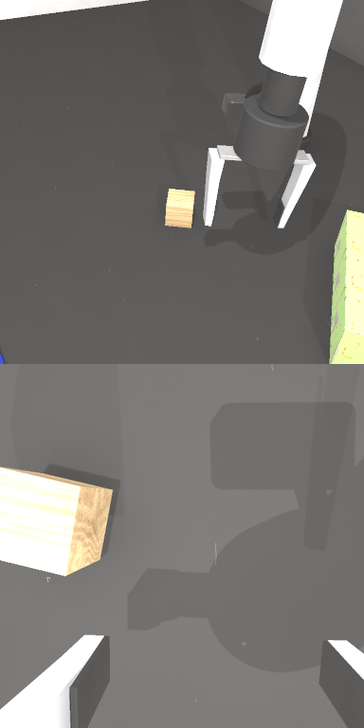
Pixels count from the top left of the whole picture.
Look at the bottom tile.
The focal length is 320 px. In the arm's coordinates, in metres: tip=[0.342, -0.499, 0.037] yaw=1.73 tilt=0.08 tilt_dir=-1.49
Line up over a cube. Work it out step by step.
Cube: at (43, 520)
Spot straight below the gripper: (217, 624)
Gap right in the image ≈ -0.075 m
Gap up in the image ≈ 0.057 m
Image right, in the arm's axes = (cos(yaw), sin(yaw)) = (cos(1.73), sin(1.73)) = (-0.159, 0.987)
Image up, in the arm's axes = (-sin(yaw), cos(yaw)) = (-0.987, -0.159)
Move = gap right × image right + gap up × image up = -0.075 × (-0.159, 0.987) + 0.057 × (-0.987, -0.159) = (-0.044, -0.083) m
Goal = tip + move = (0.342, -0.499) + (-0.044, -0.083) = (0.298, -0.582) m
Length of the move = √((-0.044)² + (-0.083)²) = 0.094 m
Lined up already (within 0.02 m)? 0.094 ≥ 0.02, so no
